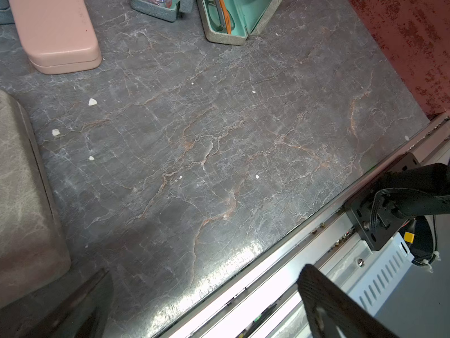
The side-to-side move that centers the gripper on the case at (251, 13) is 7.1 cm to the right.
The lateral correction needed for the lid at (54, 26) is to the left.
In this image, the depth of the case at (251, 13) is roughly 30.2 cm.
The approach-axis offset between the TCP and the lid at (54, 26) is 17.5 cm.
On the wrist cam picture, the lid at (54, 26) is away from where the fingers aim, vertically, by 12.2 cm up.
